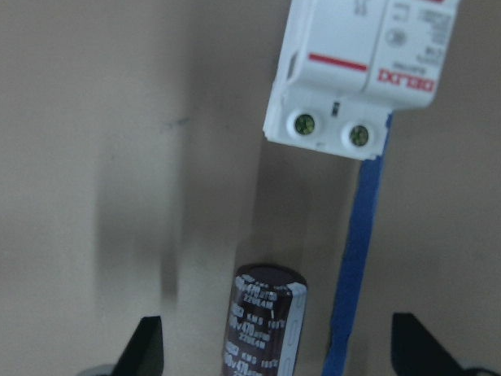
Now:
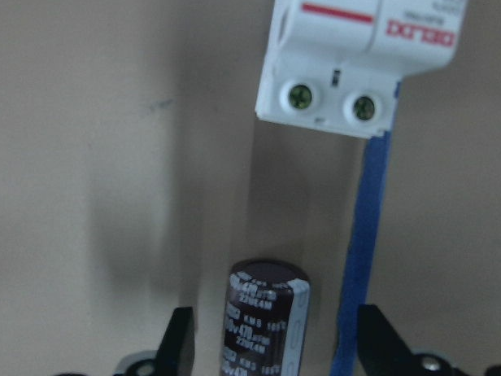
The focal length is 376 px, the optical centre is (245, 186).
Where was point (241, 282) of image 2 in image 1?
[246, 283]
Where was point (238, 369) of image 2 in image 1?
[240, 363]
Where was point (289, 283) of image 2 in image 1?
[288, 286]
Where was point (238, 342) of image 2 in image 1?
[241, 338]
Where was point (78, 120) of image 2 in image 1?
[103, 132]
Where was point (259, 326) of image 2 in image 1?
[260, 324]
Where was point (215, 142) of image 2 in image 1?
[226, 157]
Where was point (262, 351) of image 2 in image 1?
[262, 346]
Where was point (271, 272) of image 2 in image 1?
[272, 275]
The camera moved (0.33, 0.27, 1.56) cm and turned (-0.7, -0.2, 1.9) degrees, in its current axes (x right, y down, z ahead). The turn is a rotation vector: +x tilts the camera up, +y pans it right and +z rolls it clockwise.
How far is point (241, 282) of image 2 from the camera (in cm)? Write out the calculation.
In image 1: (246, 283)
Lens distortion: small
Corrected for the turn = (246, 283) rotated by (0.7, 0.2, -1.9) degrees = (250, 278)
Disparity in x = 250 - 241 = 9 px, too small to triangulate
Depth by eye ≈ 13.1 cm
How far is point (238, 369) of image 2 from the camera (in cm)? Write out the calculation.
In image 1: (240, 363)
Lens distortion: small
Corrected for the turn = (240, 363) rotated by (0.7, 0.2, -1.9) degrees = (247, 357)
Disparity in y = 357 - 369 = -12 px
Pixels from centre = 357 - 186 = 171 px
Depth = (focal length * move down - pixels from centre * move ahead) / disparity = (376 * 0.27 - 171 * 1.56) / (-12) = (101.52 - 266.76) / (-12) = -165.24 / (-12) = 13.8 cm
